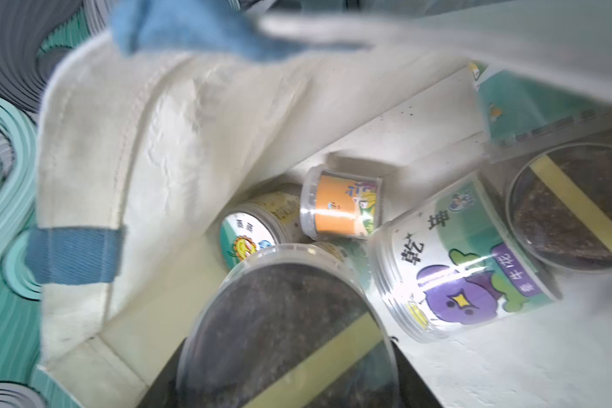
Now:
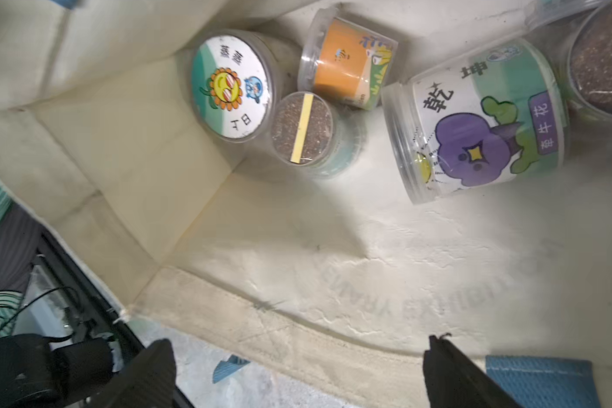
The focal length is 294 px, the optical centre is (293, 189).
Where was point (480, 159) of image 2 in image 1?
[468, 305]
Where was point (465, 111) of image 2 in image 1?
[437, 263]
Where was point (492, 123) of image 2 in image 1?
[465, 274]
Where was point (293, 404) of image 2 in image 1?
out of view
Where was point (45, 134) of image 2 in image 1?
[108, 349]
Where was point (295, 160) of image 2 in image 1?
hidden
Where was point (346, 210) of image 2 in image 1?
hidden
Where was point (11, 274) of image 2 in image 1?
out of view
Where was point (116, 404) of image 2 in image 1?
on the gripper
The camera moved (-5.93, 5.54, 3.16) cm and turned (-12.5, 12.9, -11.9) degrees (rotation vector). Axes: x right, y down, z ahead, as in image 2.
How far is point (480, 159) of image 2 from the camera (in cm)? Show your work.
In image 1: (468, 305)
Lens distortion: small, but non-square pixels can throw off triangulation
Estimated depth ≈ 17.3 cm
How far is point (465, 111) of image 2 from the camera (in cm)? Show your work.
In image 1: (437, 263)
Lens distortion: small
Corrected for the turn = (437, 263) rotated by (12.5, -12.9, 11.9) degrees = (349, 213)
Parallax in x = 349 - 465 = -116 px
Pixels from centre = 349 - 293 = 56 px
Depth = (focal length * move right - pixels from centre * move ahead) / parallax = (294 * (-5.93) - 56 * 3.16) / (-116) = (-1743.42 - 176.96) / (-116) = -1920.38 / (-116) = 16.6 cm
